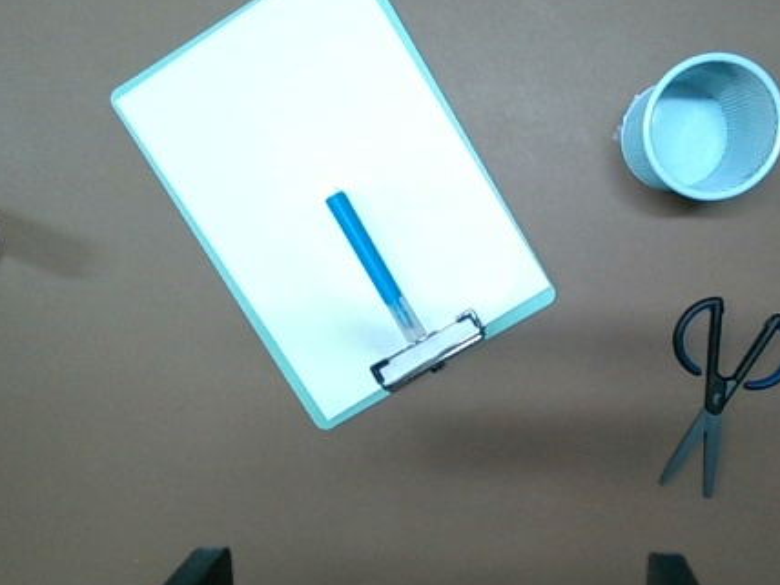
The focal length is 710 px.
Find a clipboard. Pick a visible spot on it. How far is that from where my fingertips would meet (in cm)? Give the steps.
Where the fingertips would meet: at (446, 571), depth ≈ 16.4 cm
Clipboard: at (303, 101), depth ≈ 53.4 cm
Forward = object depth - fingertip depth = 53.4 - 16.4 = 37.0 cm
Right of the fingertips ≈ -13.3 cm
Down from the fingertips ≈ -22.2 cm
Straight-line distance = sqrt(forward^2 + right^2 + down^2) = sqrt(37.0^2 + (-13.3)^2 + (-22.2)^2) = 45.2 cm
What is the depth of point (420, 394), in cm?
56.9
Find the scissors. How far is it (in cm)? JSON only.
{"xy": [709, 421], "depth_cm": 56.2}
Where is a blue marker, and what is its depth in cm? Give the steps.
Pixel: (345, 212)
Edges: (333, 194), (417, 339)
Size in the image = sqrt((417 - 333)^2 + (339 - 194)^2) = 168 px
True size ≈ 12.8 cm
Depth = focal length * true size / size in the image = 710 * 12.8 / 168 = 54.1 cm
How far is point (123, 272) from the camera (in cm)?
55.9
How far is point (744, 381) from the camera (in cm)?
55.8
